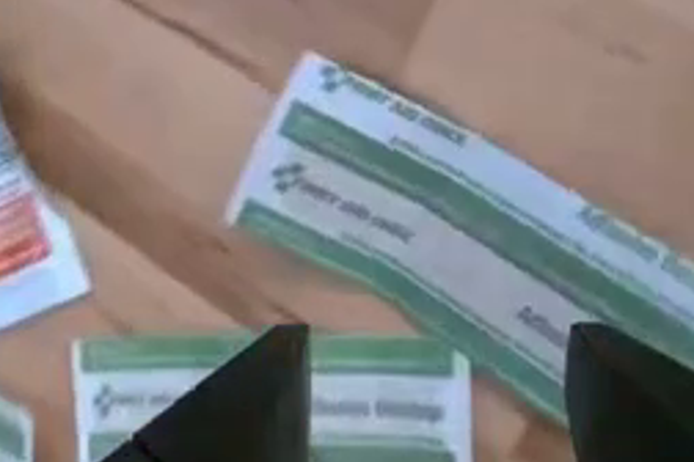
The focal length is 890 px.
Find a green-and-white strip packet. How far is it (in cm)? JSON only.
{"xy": [378, 188], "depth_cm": 16.1}
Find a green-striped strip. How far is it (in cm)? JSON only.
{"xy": [315, 130], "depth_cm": 16.5}
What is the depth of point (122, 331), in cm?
18.8
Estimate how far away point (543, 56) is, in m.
0.15
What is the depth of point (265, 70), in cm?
16.8
